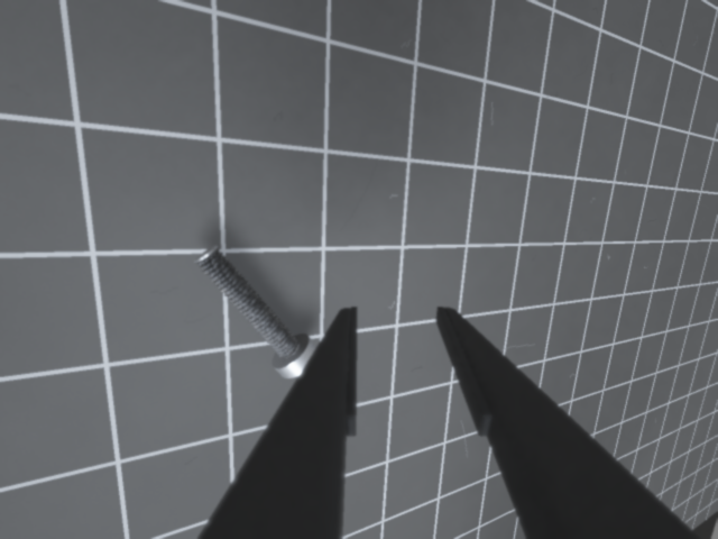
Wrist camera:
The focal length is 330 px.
[request] Give me the depth of pixel [632, 358]. I need it in mm.
[reply] The camera is 230 mm from pixel [632, 358].
[request] does pixel [397, 448] exceed 80 mm in distance from the camera
[reply] Yes
[request] Please report the distance between the lens and pixel [460, 115]. I need it in mm.
[reply] 132 mm.
[request] What is the distance between the camera and the bolt at [258, 313]? I need it in mm.
[reply] That's 103 mm.
[request] Depth of pixel [537, 207] from the viewer? I need it in mm.
[reply] Pixel [537, 207] sits about 161 mm away.
[request] Where along the depth axis is pixel [687, 458], counting from the camera? I need it in mm.
[reply] Around 314 mm.
[request] How far does the camera sit from pixel [325, 362]? I need it in mm.
[reply] 67 mm from the camera.
